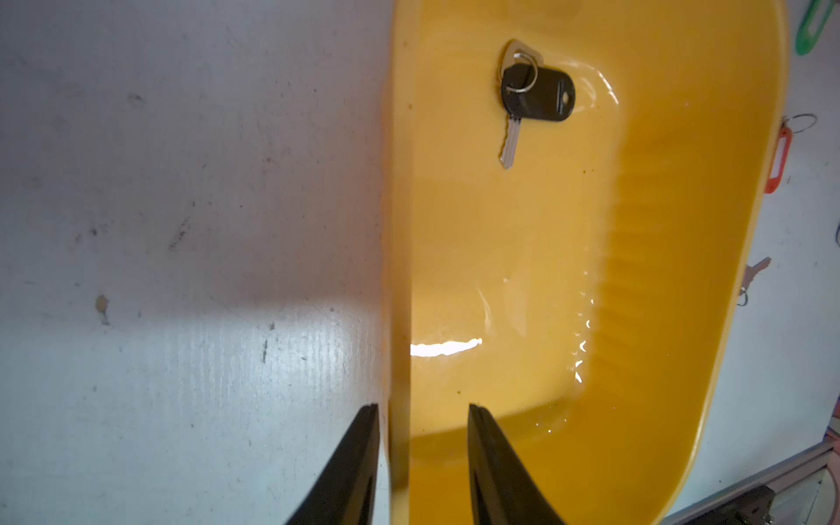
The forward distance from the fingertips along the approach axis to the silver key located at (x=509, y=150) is 9.1 centimetres.
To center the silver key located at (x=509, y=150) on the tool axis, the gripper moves 4.4 centimetres to the right and 6.7 centimetres up.
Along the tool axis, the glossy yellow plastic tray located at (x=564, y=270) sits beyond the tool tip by 9.0 centimetres.
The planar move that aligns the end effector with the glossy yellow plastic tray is 8.5 centimetres to the right and 0.3 centimetres up.
